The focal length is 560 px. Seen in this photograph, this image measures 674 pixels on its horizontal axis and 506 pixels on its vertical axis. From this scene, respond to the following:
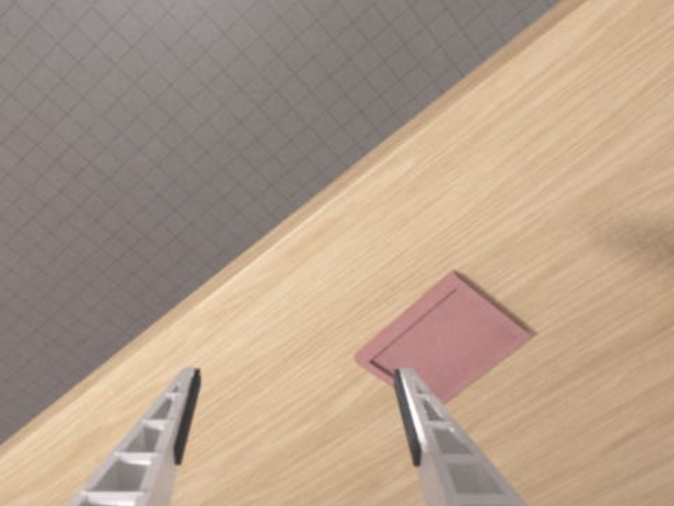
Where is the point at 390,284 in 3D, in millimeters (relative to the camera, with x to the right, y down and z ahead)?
(43, 25, 467)

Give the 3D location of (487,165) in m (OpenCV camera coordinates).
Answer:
(0.110, -0.065, 0.418)

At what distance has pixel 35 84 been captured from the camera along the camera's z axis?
105.4 cm

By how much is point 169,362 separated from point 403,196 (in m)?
0.25

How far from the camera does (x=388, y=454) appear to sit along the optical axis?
0.58 m

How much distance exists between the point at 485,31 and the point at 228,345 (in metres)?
0.89

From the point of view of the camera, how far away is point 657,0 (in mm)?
367

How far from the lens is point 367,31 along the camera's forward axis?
1073 mm

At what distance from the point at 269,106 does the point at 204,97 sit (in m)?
0.13

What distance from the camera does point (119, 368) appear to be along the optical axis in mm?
488

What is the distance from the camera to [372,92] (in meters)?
1.14

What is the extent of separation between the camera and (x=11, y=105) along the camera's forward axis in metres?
1.07

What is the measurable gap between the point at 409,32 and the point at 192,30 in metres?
0.42

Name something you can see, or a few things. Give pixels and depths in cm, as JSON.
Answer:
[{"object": "tray", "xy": [443, 338], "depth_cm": 50.0}]

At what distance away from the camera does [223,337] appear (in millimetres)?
479
